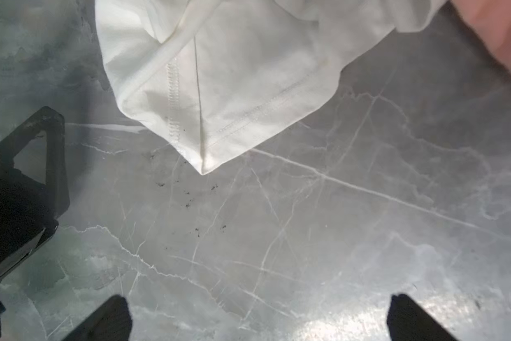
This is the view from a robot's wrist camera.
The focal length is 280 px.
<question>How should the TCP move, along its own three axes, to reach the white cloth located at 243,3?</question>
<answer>Left by 0.006 m, up by 0.087 m and forward by 0.120 m.</answer>
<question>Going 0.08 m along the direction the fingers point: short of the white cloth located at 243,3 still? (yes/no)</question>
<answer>Yes.</answer>
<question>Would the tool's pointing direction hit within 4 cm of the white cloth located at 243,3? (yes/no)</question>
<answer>No.</answer>
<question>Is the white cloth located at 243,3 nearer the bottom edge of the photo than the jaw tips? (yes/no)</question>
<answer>No.</answer>
